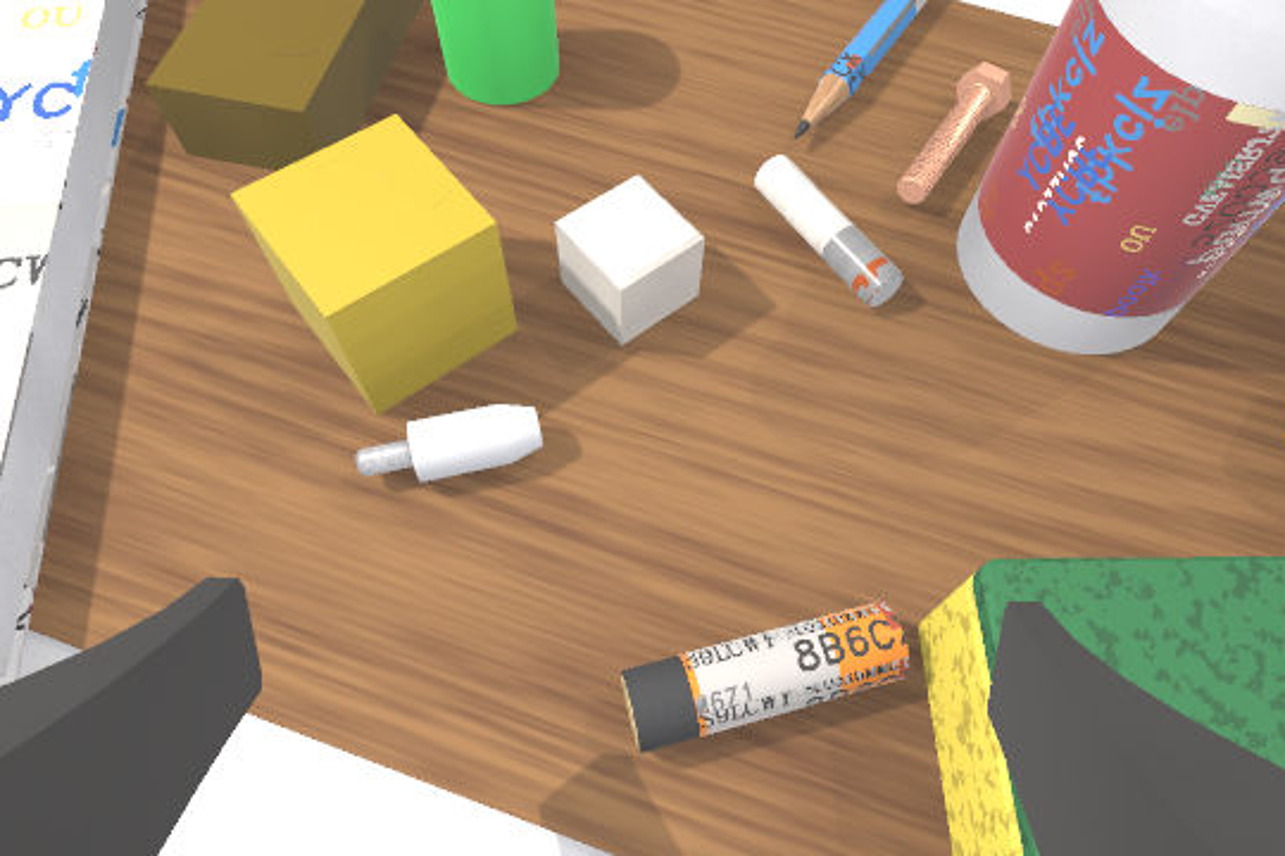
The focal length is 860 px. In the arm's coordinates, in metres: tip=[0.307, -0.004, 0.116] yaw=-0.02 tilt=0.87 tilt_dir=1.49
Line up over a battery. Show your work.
Battery: pixel (765, 676)
Where the gripper would land if it went straight down: (622, 717)
Error right in the picture ~ 0.024 m
Error up in the picture ~ 0.005 m
Picture right, in the arm's axes = (cos(yaw), sin(yaw)) = (cos(-0.02), sin(-0.02)) = (1.000, -0.020)
Picture up, in the arm's axes = (-sin(yaw), cos(yaw)) = (0.020, 1.000)
Move = error right * picture right + error up * picture up = 0.024 * (1.000, -0.020) + 0.005 * (0.020, 1.000) = (0.024, 0.005) m
Target = tip + move = (0.307, -0.004) + (0.024, 0.005) = (0.331, 0.001) m
Distance to move = sqrt(0.024**2 + 0.005**2) = 0.025 m
Lined up before the move (within 0.02 m)? 0.025 >= 0.02, so no
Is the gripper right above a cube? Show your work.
Cube: pixel (384, 260)
Where the gripper would land if it went straight down: (622, 717)
Error right in the picture ~ -0.048 m
Error up in the picture ~ 0.073 m
Picture right, in the arm's axes = (cos(yaw), sin(yaw)) = (cos(-0.02), sin(-0.02)) = (1.000, -0.020)
Picture up, in the arm's axes = (-sin(yaw), cos(yaw)) = (0.020, 1.000)
Move = error right * picture right + error up * picture up = -0.048 * (1.000, -0.020) + 0.073 * (0.020, 1.000) = (-0.047, 0.074) m
Target = tip + move = (0.307, -0.004) + (-0.047, 0.074) = (0.260, 0.070) m
Distance to move = sqrt((-0.047)**2 + 0.074**2) = 0.088 m
Lined up (within 0.02 m)? 0.088 >= 0.02, so no
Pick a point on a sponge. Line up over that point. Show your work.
Sponge: pixel (1221, 659)
Where the gripper would land if it went straight down: (622, 717)
Error right in the picture ~ 0.091 m
Error up in the picture ~ 0.007 m
Picture right, in the arm's axes = (cos(yaw), sin(yaw)) = (cos(-0.02), sin(-0.02)) = (1.000, -0.020)
Picture up, in the arm's axes = (-sin(yaw), cos(yaw)) = (0.020, 1.000)
Move = error right * picture right + error up * picture up = 0.091 * (1.000, -0.020) + 0.007 * (0.020, 1.000) = (0.091, 0.005) m
Target = tip + move = (0.307, -0.004) + (0.091, 0.005) = (0.398, 0.001) m
Distance to move = sqrt(0.091**2 + 0.005**2) = 0.091 m
Lined up before the move (within 0.02 m)? 0.091 >= 0.02, so no
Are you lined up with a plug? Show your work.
Plug: pixel (458, 443)
Where the gripper would land if it went straight down: (622, 717)
Error right in the picture ~ -0.035 m
Error up in the picture ~ 0.048 m
Picture right, in the arm's axes = (cos(yaw), sin(yaw)) = (cos(-0.02), sin(-0.02)) = (1.000, -0.020)
Picture up, in the arm's axes = (-sin(yaw), cos(yaw)) = (0.020, 1.000)
Move = error right * picture right + error up * picture up = -0.035 * (1.000, -0.020) + 0.048 * (0.020, 1.000) = (-0.034, 0.049) m
Target = tip + move = (0.307, -0.004) + (-0.034, 0.049) = (0.273, 0.045) m
Distance to move = sqrt((-0.034)**2 + 0.049**2) = 0.060 m
Lined up (within 0.02 m)? 0.060 >= 0.02, so no
